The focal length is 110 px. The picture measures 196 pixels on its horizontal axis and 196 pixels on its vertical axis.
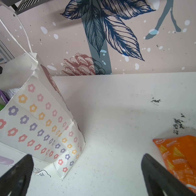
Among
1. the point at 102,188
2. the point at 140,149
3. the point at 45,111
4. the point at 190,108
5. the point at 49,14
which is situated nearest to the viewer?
the point at 45,111

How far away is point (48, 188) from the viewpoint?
298 millimetres

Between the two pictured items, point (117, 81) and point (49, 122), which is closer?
point (49, 122)

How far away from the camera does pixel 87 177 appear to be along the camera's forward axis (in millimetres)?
296

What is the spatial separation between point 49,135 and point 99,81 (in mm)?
356

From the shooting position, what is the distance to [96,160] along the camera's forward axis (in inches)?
12.49

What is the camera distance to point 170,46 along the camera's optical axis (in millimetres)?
414

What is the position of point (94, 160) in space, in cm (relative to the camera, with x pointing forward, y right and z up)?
(31.7, -1.0, -16.8)

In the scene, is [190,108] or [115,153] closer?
[115,153]

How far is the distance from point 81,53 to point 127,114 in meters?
0.344

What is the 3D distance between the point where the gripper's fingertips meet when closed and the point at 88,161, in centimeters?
25.7

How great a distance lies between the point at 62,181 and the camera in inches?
11.92

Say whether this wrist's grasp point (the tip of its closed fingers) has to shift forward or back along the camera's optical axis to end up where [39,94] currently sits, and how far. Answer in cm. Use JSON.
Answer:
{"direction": "forward", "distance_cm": 9.4}

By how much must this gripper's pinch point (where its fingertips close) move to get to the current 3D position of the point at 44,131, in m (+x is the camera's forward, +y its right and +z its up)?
(0.116, -0.096, -0.013)

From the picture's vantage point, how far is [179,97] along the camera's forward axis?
0.382 m

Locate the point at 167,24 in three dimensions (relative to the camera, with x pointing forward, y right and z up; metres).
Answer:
(0.371, 0.221, 0.222)

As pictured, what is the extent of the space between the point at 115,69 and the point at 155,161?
48.4 cm

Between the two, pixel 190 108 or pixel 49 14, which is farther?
pixel 49 14

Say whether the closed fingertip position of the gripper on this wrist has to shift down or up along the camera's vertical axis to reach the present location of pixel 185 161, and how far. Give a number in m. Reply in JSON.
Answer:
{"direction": "down", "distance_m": 0.067}

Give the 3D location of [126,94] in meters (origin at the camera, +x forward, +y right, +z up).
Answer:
(0.442, 0.107, 0.013)

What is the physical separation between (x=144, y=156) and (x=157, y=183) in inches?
0.74

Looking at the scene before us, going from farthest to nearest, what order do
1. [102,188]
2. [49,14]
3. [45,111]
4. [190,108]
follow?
[49,14], [190,108], [102,188], [45,111]

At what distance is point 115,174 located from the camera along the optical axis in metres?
0.287

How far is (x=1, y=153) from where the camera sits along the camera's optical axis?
16.3 cm

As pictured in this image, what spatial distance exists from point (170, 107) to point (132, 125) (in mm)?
129

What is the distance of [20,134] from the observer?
170 millimetres

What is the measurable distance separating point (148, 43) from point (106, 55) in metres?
0.166
